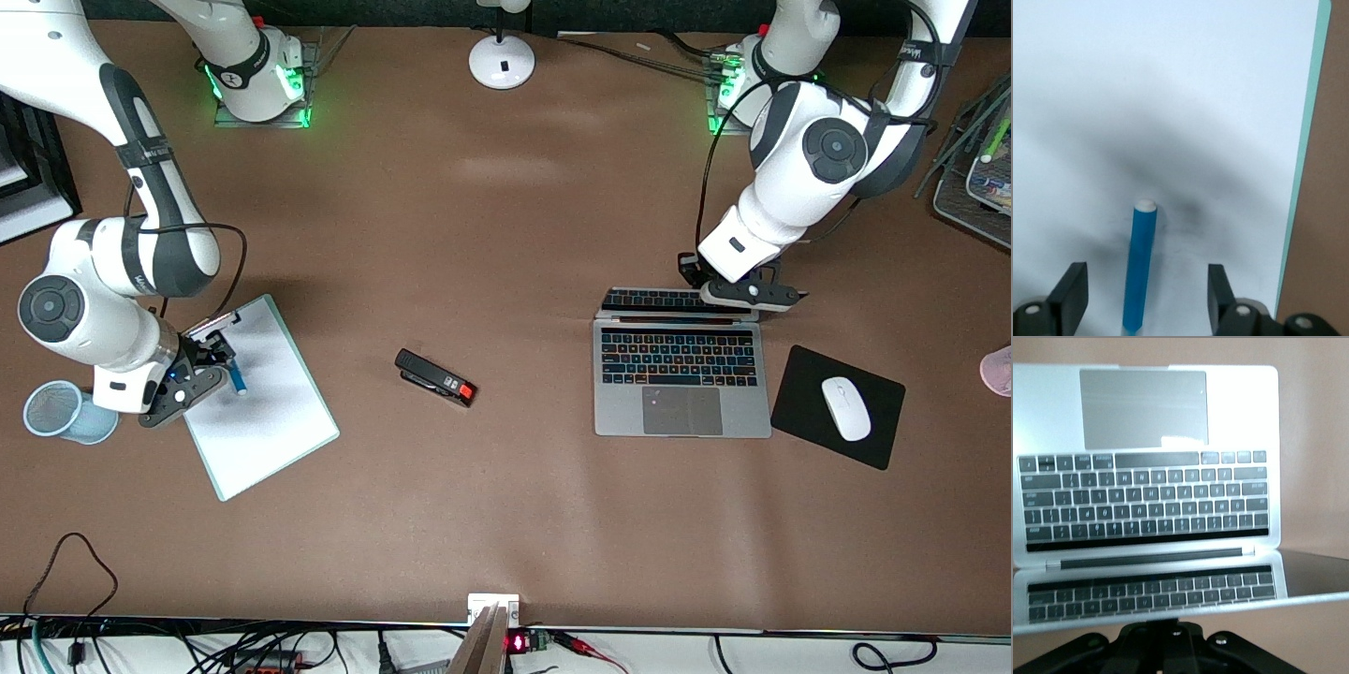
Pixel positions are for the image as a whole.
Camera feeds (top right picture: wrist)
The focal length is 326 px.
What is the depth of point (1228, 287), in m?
0.13
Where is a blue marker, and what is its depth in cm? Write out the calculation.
Pixel: (1137, 275)
Opposite edges: (1126, 280), (1148, 283)
Span in the image = sqrt((1148 - 1126)^2 + (283 - 280)^2) = 22 px
Actual span: about 1.6 cm
Depth = focal length * actual span / span in the image = 326 * 1.6 / 22 = 23.7 cm
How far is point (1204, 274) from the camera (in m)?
0.24
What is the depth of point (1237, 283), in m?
0.24
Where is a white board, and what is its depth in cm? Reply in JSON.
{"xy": [1152, 86], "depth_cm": 22.3}
